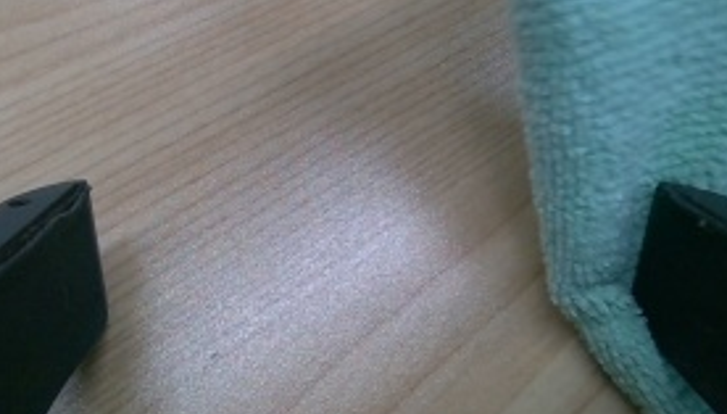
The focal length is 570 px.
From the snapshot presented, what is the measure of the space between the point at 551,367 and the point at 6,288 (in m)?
0.08

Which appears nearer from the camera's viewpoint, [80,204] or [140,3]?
[80,204]

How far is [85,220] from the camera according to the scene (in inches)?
3.13

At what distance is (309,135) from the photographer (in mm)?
111

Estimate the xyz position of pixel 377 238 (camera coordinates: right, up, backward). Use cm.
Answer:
(0.2, -0.6, -10.4)

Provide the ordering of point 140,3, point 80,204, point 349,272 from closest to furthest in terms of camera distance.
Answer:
point 80,204, point 349,272, point 140,3

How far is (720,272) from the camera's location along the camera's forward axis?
0.07m

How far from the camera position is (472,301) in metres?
0.10

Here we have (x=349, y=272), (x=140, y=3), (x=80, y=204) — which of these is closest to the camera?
(x=80, y=204)

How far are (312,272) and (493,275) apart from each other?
0.105 ft

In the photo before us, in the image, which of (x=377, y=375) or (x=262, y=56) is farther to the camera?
(x=262, y=56)

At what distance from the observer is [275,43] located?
12.0 cm

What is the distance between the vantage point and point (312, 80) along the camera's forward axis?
0.12 m

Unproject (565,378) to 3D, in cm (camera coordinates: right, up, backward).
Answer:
(3.3, -2.8, -9.6)

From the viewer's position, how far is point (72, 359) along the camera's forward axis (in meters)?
0.08

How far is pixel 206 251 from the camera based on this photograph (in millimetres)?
100

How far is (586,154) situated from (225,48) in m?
0.07

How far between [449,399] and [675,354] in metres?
0.03

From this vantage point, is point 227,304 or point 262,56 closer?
point 227,304

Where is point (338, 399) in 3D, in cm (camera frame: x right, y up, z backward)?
(-0.4, -3.1, -9.1)

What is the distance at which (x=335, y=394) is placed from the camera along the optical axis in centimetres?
9.2

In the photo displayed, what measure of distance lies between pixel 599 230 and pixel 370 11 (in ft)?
0.22

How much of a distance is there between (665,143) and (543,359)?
0.129 feet
